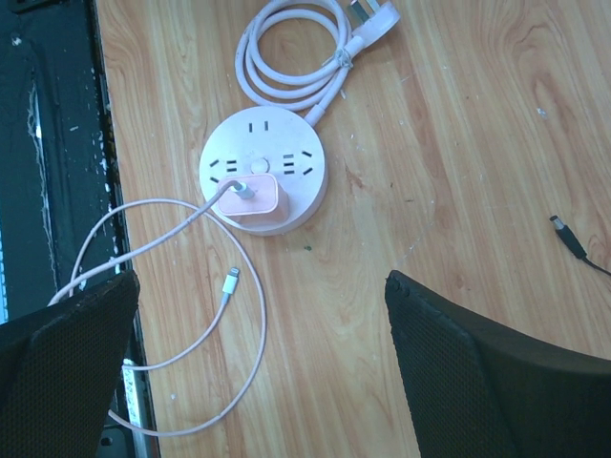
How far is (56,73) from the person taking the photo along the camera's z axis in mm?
386

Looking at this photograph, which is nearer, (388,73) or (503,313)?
(503,313)

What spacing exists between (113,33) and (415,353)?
411mm

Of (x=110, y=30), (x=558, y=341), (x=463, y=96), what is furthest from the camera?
(x=110, y=30)

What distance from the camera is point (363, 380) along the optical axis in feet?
1.036

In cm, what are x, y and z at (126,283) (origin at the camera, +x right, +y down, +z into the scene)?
(-6.0, 1.8, 13.4)

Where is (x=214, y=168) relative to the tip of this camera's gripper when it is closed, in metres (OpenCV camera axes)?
(-0.056, -0.067, 0.173)

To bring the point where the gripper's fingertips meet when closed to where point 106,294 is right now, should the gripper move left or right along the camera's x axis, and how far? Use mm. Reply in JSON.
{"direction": "left", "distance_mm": 43}

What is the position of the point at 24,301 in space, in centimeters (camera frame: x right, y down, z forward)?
(-25.7, 6.7, 35.6)

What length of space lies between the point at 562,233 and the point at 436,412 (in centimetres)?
25.3

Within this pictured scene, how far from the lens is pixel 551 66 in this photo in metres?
0.328

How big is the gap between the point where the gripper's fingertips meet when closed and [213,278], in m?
0.203

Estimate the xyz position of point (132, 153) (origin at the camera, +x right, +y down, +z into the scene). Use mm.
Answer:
(-159, -70, 365)

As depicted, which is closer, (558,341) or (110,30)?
(558,341)

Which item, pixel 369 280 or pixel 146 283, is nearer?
pixel 369 280

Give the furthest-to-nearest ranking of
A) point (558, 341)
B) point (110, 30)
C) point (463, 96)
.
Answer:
point (110, 30) > point (463, 96) > point (558, 341)

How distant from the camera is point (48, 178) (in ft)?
1.219

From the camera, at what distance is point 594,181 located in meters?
0.313

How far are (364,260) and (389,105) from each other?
0.420 feet

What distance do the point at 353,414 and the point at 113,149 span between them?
0.315 meters

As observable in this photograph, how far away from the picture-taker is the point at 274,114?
12.63 inches

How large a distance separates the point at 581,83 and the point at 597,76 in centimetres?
1.2

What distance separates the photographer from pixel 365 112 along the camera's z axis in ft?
1.123

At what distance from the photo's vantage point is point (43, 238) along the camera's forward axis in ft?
1.189

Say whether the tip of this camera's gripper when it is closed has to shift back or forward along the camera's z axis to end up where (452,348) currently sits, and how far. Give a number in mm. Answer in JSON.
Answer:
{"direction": "back", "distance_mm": 53}

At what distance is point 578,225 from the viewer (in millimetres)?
311

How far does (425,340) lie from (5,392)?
96 millimetres
